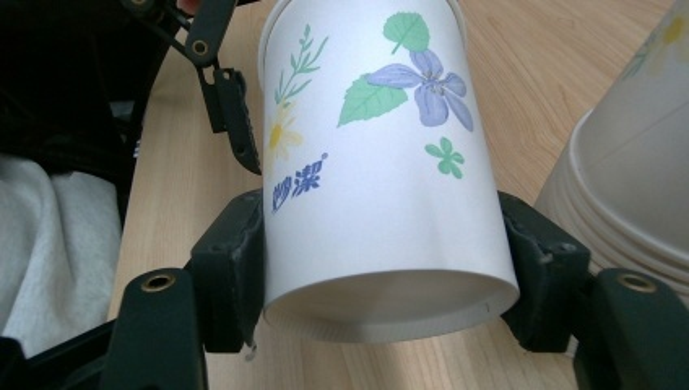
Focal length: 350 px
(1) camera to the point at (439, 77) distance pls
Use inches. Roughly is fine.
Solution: 3 inches
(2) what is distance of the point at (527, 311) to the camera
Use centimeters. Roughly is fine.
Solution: 7 centimeters
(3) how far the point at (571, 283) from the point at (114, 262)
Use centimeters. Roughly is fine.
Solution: 27 centimeters
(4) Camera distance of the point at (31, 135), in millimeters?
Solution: 300 millimeters
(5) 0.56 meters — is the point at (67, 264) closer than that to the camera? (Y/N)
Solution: Y
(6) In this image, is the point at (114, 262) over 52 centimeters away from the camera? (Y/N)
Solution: N
